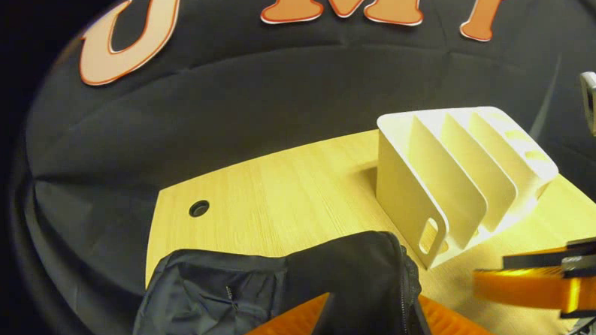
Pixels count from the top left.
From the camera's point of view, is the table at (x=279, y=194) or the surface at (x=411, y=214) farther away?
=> The table at (x=279, y=194)
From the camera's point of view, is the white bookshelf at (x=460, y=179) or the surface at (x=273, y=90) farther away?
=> The surface at (x=273, y=90)
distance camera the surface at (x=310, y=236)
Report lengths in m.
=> About 0.416 m
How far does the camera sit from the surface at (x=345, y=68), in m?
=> About 0.518 m
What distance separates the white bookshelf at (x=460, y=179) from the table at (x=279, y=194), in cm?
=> About 36.2 cm
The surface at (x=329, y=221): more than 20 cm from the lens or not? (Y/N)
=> Y
